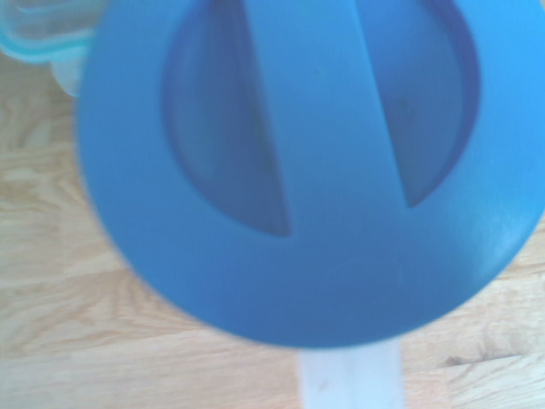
**Question:** What's the depth of pixel (x=423, y=364) in this frame?
**Answer:** 346 mm

**Question:** Give me the depth of pixel (x=200, y=341).
**Answer:** 357 mm

**Question:** the depth at pixel (x=156, y=340)?
**Answer:** 358 mm

**Question:** Pixel (x=93, y=284) — depth?
**Answer:** 366 mm

**Question:** Pixel (x=410, y=355) is how far from the camera?
**Answer:** 348 mm

**Question:** What's the range from the camera to pixel (x=418, y=377)?
**Answer:** 345 mm

